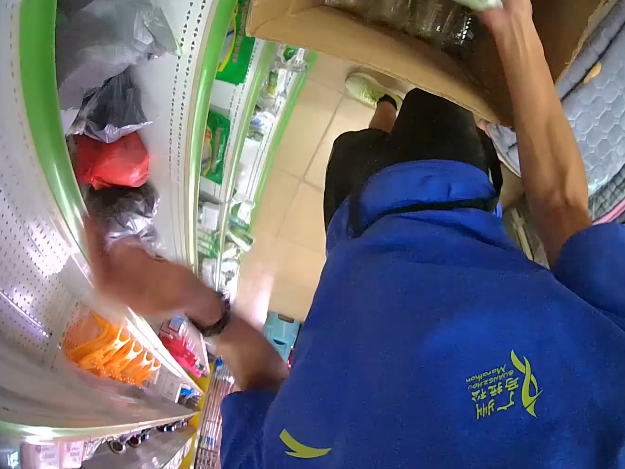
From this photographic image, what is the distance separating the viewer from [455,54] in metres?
0.55

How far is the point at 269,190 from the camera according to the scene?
1858 mm

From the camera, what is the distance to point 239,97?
0.78 metres

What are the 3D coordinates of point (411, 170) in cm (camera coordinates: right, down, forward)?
(14.8, -9.7, 41.1)

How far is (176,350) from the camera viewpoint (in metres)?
2.02

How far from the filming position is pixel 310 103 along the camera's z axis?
4.092ft

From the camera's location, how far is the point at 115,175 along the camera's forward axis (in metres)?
0.57

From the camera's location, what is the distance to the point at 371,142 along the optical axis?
0.64 meters

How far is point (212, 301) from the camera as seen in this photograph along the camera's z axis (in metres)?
0.29

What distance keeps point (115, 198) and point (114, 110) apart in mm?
256

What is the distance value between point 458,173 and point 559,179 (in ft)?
0.58

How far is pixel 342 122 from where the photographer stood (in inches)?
52.46

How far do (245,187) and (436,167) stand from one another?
136.6 cm

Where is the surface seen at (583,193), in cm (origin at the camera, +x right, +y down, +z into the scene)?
(29.7, -4.0, 21.1)

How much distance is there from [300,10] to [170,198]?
54.8 cm

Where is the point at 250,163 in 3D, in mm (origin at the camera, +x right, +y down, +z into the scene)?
(-341, -371, 1487)
